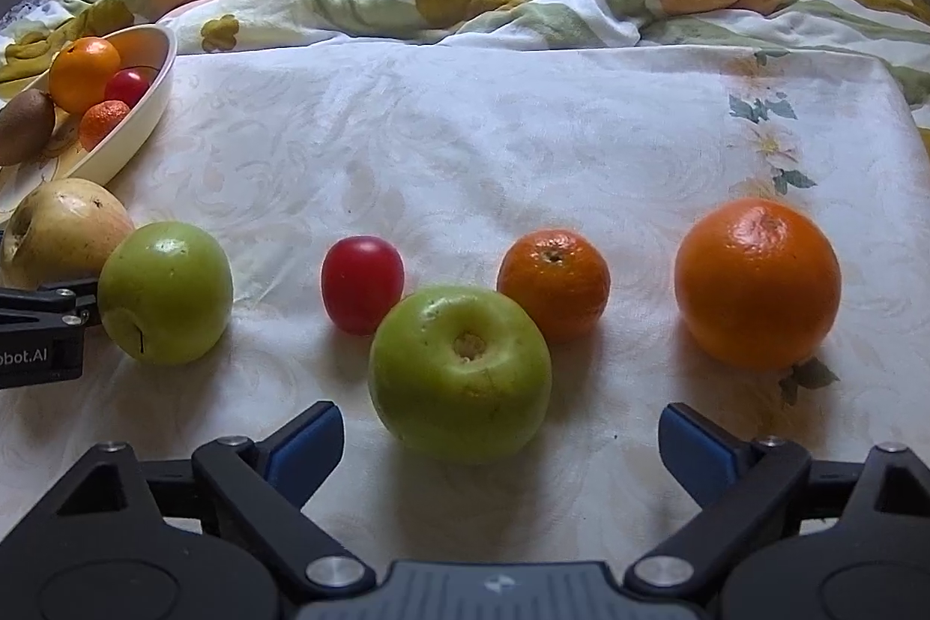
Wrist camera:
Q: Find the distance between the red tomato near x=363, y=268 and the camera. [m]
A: Estimated at 0.181 meters.
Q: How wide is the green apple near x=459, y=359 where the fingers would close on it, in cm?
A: Just about 4.8 centimeters.
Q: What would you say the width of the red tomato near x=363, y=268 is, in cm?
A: Maybe 2.9 centimeters.
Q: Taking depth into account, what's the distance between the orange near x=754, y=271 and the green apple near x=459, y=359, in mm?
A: The distance is about 88 millimeters.
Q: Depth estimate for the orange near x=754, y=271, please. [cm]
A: 15.1 centimeters, roughly.
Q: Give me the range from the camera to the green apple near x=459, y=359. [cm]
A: I'd estimate 13.7 centimeters.
